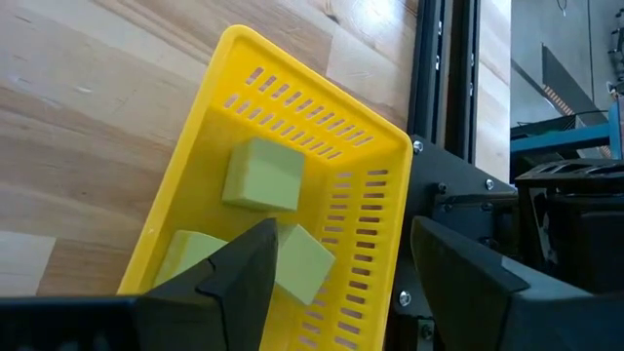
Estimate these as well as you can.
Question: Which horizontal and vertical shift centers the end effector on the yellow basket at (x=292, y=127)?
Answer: 2.5 cm to the left; 2.0 cm up

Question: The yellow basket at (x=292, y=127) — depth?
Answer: around 17.4 cm

